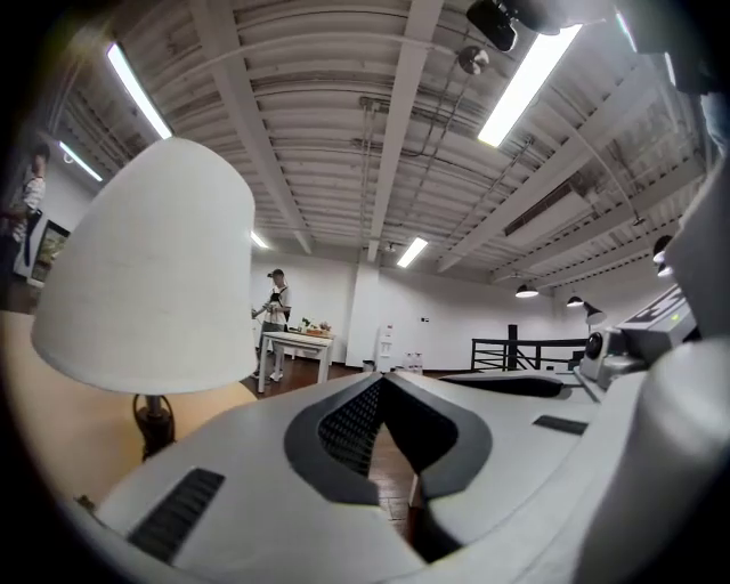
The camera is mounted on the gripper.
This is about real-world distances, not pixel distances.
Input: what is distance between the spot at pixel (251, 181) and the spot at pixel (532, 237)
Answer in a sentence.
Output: A straight line from the spot at pixel (251, 181) to the spot at pixel (532, 237) would be 4.79 m long.
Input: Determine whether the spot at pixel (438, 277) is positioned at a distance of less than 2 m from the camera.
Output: no
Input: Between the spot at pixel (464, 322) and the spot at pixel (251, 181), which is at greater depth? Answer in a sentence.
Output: Between the spot at pixel (251, 181) and the spot at pixel (464, 322), the one that lies farther from the camera is the spot at pixel (464, 322).
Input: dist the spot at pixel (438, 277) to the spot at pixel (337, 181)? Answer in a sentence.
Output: distance from the spot at pixel (438, 277) to the spot at pixel (337, 181) is roughly 3.33 m
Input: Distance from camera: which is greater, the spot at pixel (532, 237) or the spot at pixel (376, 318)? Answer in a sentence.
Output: Given the spot at pixel (532, 237) and the spot at pixel (376, 318), the farther one from the lens is the spot at pixel (376, 318).
